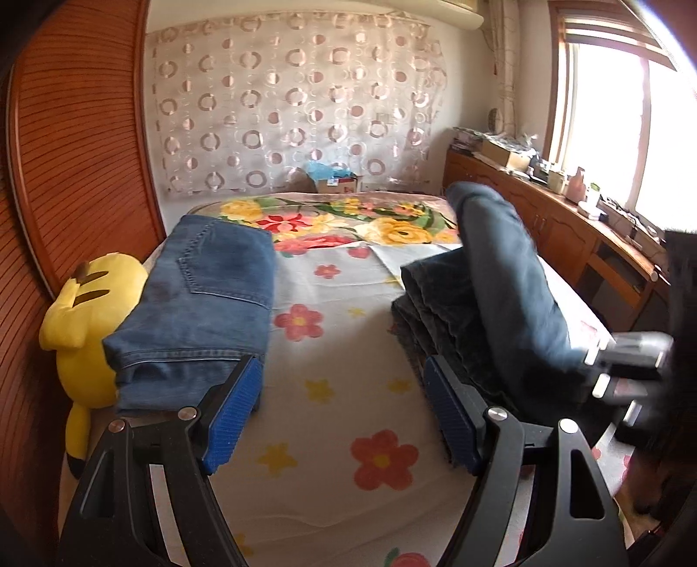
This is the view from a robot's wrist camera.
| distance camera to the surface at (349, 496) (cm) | 16.0 |
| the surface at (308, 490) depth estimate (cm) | 16.1 |
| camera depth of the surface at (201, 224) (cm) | 33.1 |
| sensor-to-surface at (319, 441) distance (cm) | 19.5 |
